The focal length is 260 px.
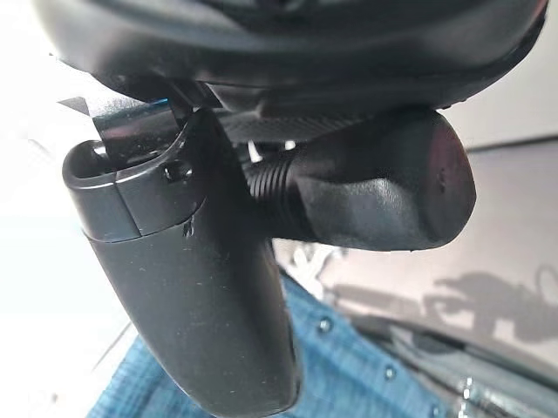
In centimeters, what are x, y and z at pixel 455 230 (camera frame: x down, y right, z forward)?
(0.3, 4.3, 6.3)

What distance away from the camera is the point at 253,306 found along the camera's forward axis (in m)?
0.07

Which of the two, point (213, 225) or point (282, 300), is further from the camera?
point (282, 300)

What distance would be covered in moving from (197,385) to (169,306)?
0.03 m

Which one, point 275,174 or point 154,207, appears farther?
point 275,174

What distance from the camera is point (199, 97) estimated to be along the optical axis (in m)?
0.06

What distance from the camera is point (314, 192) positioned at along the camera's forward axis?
68mm

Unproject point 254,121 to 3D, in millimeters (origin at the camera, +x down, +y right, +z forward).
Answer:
(-31, -7, 84)

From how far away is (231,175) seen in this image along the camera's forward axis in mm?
62

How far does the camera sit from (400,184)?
0.186 feet

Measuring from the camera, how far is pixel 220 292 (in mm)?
63

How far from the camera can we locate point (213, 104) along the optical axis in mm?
61

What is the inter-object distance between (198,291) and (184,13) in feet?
0.18

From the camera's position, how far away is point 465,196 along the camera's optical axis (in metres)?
0.07

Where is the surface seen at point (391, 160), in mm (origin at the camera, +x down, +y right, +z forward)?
(-13, 26, 59)

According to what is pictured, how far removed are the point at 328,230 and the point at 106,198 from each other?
0.05 metres

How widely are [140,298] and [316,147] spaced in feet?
0.19

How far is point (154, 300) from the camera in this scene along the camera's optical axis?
2.44 inches

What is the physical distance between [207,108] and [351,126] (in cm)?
3.6

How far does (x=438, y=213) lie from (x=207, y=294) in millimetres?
57
